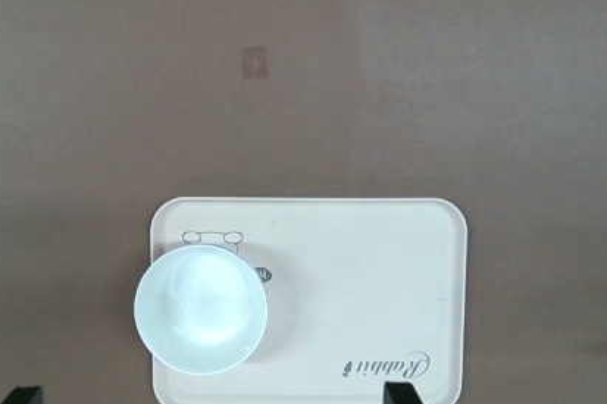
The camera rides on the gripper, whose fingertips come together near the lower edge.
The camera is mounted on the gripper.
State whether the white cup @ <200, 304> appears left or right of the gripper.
left
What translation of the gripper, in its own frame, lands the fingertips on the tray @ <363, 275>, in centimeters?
11.8 cm right, then 6.6 cm down, then 39.1 cm forward
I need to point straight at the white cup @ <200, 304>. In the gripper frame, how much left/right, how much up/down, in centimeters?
4.1 cm left, then 9.1 cm down
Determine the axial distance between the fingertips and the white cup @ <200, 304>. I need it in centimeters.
37.6 cm
